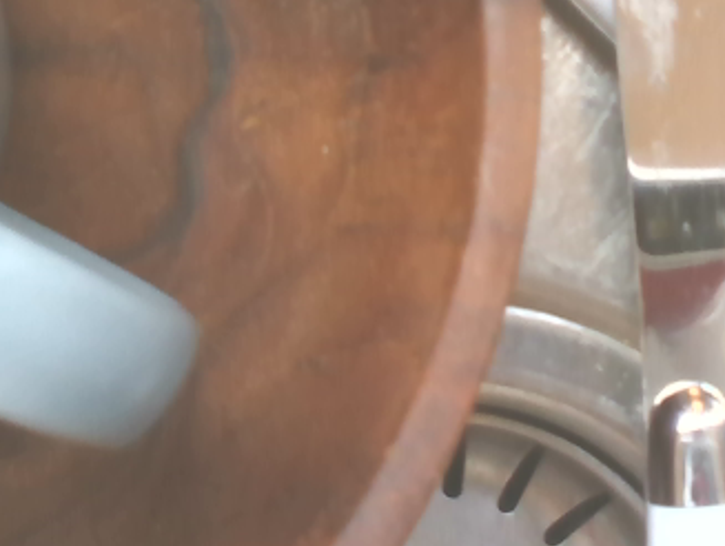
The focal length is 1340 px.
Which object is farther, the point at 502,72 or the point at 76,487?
the point at 76,487

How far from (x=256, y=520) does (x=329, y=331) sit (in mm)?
23

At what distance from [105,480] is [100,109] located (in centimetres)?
4.8

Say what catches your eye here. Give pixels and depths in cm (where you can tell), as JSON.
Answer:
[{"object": "brown wooden bowl", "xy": [293, 109], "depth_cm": 17.2}, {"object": "knife", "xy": [697, 87]}]

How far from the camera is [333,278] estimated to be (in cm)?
16.5

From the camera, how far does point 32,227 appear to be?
0.114 m

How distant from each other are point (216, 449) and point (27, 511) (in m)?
0.027

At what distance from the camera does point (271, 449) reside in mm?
162

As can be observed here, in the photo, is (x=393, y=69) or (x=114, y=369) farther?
(x=393, y=69)

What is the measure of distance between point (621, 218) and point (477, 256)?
0.060m

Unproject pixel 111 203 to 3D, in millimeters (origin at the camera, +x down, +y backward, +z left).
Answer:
(-9, -180, 33)

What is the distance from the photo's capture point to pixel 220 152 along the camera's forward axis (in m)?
0.177

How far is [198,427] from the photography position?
17.2 cm

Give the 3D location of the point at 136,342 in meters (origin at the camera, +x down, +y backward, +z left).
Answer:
(0.006, -0.113, 0.019)

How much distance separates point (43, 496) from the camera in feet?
0.578

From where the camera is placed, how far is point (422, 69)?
153 millimetres

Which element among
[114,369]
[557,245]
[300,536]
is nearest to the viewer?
[114,369]

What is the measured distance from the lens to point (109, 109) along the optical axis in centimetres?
17.9
